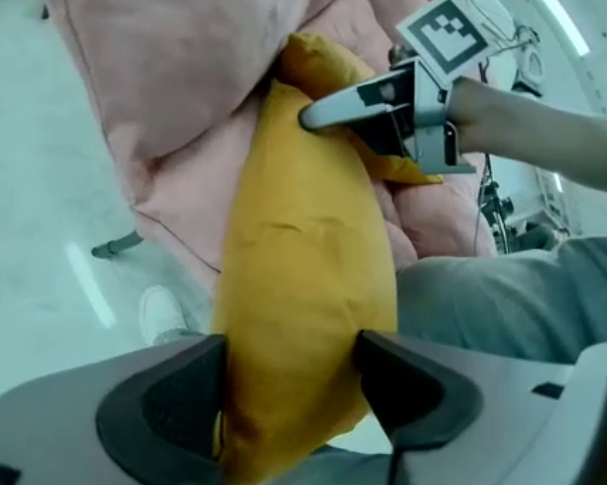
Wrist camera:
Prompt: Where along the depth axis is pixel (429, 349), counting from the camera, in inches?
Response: 2.5 in.

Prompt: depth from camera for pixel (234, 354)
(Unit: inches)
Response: 3.4 in.

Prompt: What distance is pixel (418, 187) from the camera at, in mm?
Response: 353 mm.

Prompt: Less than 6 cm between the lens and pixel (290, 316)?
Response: No.

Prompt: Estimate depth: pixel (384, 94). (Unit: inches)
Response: 5.9 in.

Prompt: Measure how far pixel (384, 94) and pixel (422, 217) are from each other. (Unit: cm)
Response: 24.7 cm.

